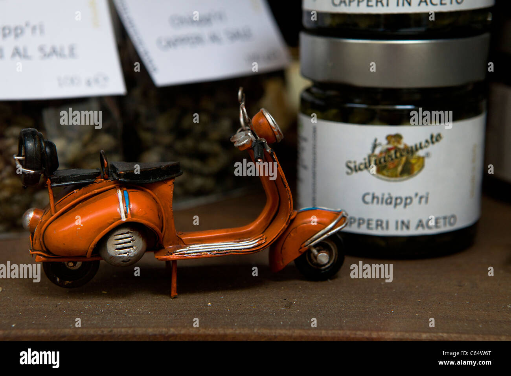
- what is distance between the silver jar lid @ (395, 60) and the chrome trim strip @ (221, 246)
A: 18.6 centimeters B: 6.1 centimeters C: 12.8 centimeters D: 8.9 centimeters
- D: 8.9 centimeters
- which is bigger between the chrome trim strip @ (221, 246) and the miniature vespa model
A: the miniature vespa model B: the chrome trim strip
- A: the miniature vespa model
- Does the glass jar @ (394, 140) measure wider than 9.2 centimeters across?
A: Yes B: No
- B: No
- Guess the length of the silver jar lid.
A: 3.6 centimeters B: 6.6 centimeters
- B: 6.6 centimeters
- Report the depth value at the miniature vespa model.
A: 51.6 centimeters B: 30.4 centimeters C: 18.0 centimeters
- B: 30.4 centimeters
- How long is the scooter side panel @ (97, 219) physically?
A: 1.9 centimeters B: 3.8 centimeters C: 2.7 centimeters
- B: 3.8 centimeters
